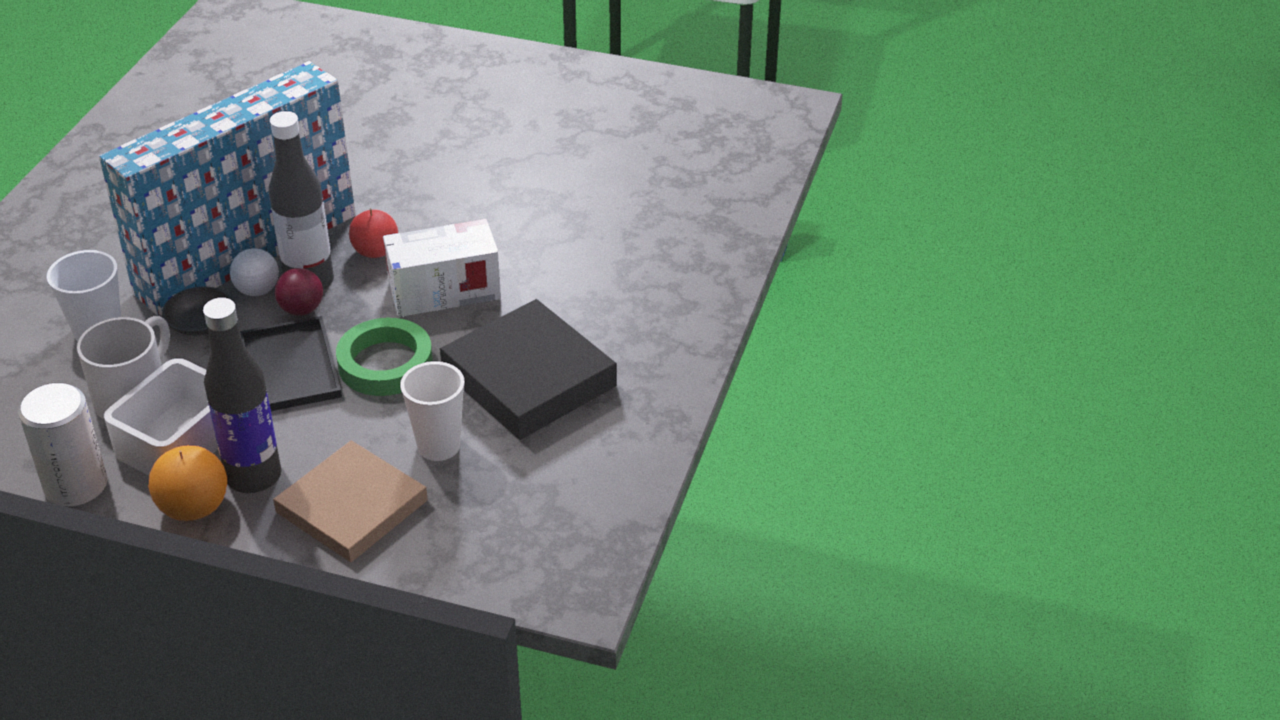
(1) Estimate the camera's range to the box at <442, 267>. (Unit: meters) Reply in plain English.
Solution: The box at <442, 267> lies at roughly 2.02 m from the camera.
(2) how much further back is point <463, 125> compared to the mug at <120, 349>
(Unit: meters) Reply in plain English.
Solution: How much farther point <463, 125> is than the mug at <120, 349> from the camera: 0.41 m.
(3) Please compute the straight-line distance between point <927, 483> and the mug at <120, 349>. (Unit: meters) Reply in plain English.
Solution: In the real scene, point <927, 483> and the mug at <120, 349> are separated by 1.64 m, point to point.
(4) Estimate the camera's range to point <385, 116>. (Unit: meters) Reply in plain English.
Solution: Seen from the camera, point <385, 116> lies at a depth of 2.37 m.
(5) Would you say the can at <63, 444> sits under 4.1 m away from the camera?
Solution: yes
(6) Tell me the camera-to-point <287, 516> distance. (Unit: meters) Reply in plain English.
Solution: Point <287, 516> sits 1.80 m from the camera.
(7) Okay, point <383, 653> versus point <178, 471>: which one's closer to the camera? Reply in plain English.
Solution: Between point <178, 471> and point <383, 653>, the nearer to the camera turns out to be point <383, 653>.
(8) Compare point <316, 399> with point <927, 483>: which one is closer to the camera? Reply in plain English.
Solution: When point <316, 399> and point <927, 483> are compared by distance to the camera, the closer is point <316, 399>.
